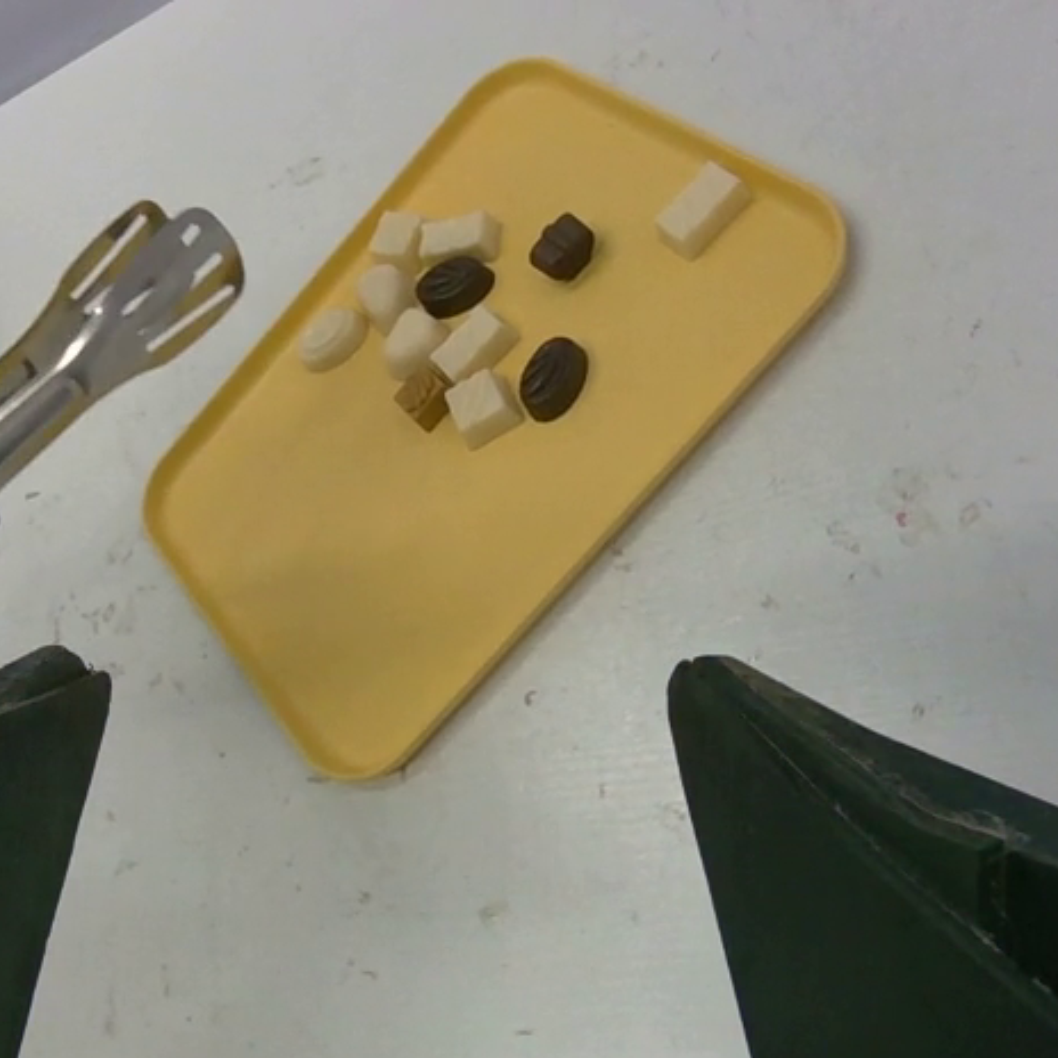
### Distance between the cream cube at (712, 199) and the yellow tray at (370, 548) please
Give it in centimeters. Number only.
20.4

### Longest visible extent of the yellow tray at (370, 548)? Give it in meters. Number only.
0.309

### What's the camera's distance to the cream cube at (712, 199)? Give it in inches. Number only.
15.6

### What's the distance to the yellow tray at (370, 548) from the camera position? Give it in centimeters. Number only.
44.8

